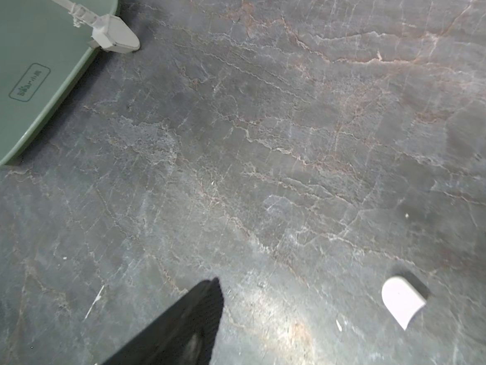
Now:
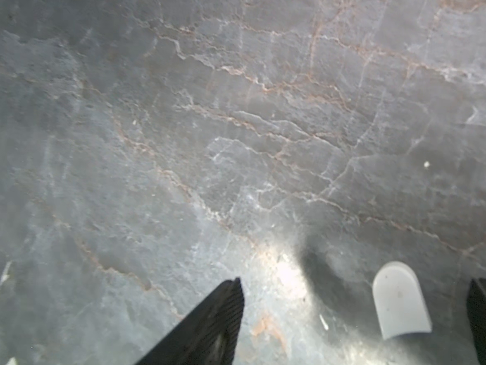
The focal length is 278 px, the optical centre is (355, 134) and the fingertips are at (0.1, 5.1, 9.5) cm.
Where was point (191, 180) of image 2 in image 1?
[250, 224]
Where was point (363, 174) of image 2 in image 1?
[366, 221]
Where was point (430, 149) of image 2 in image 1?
[408, 206]
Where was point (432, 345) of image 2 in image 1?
[411, 339]
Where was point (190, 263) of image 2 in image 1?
[245, 284]
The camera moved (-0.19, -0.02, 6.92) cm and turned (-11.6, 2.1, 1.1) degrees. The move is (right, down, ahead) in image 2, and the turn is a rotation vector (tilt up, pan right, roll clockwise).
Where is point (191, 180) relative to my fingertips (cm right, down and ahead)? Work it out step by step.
Match in image 1: (250, 224)
Lens distortion: small
Without the rotation = (250, 224) rotated by (11.6, -2.1, -1.1) degrees = (244, 168)
Disparity in x = 244 - 191 = 53 px
Pixels from centre = 244 - 355 = -111 px
Depth = (focal length * move right - pixels from centre * move ahead) / disparity = (278 * (-0.19) - (-111) * 6.92) / 53 = (-52.82 - (-768.12)) / 53 = 715.3 / 53 = 13.5 cm
Right of the camera = (x - centre x) * depth / focal length = (191 - 355) * 13.5 / 278 = -8.0 cm
Down from the camera = (y - centre y) * depth / focal length = (180 - 134) * 13.5 / 278 = 2.2 cm
From the fingertips = (right, down, depth) - fingertips = (-8.0, 2.2, 13.5) - (0.1, 5.1, 9.5) = (-8.1, -2.9, 4.0) cm
If I closed now, would that point be between the fingertips? no
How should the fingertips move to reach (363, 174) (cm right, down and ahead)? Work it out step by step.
Match in image 1: (366, 221)
Lens distortion: small, but non-square pixels can throw off triangulation
Depth ~ 11.2 cm
Right of the camera = (x - centre x) * depth / focal length = (363 - 355) * 11.2 / 278 = 0.3 cm
Down from the camera = (y - centre y) * depth / focal length = (174 - 134) * 11.2 / 278 = 1.6 cm
From the fingertips = (right, down, depth) - fingertips = (0.3, 1.6, 11.2) - (0.1, 5.1, 9.5) = (0.2, -3.5, 1.7) cm
If I closed now, would that point be between the fingertips? no
